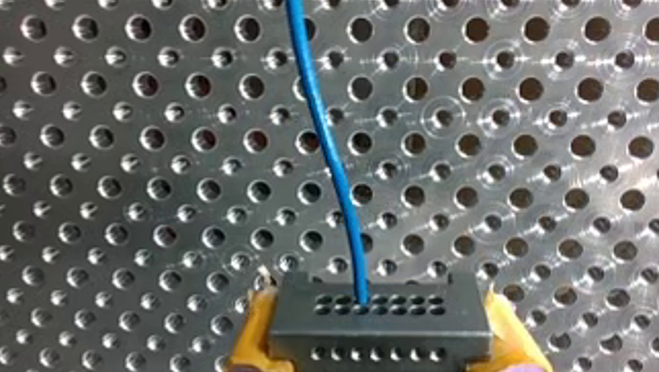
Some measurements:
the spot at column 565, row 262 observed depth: 23.2 cm.
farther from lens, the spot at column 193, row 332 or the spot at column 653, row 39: The spot at column 193, row 332.
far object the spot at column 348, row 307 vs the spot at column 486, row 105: The spot at column 486, row 105.
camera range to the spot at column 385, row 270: 24.7 cm.
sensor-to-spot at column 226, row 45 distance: 22.9 cm.
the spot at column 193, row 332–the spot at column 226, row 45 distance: 12.1 cm.
